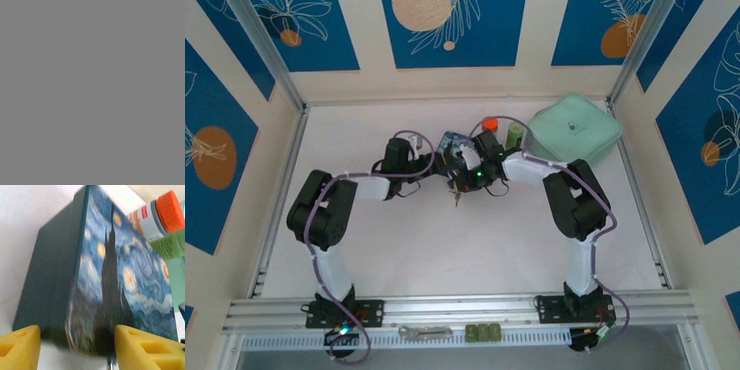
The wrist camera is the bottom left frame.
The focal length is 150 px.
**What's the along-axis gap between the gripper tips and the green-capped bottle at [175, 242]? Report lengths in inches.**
7.0 in

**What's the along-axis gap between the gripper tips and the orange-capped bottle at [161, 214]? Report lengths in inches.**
5.3 in

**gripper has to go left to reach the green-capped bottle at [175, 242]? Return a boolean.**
False

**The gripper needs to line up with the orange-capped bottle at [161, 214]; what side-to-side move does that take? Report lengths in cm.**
Right by 10.4 cm

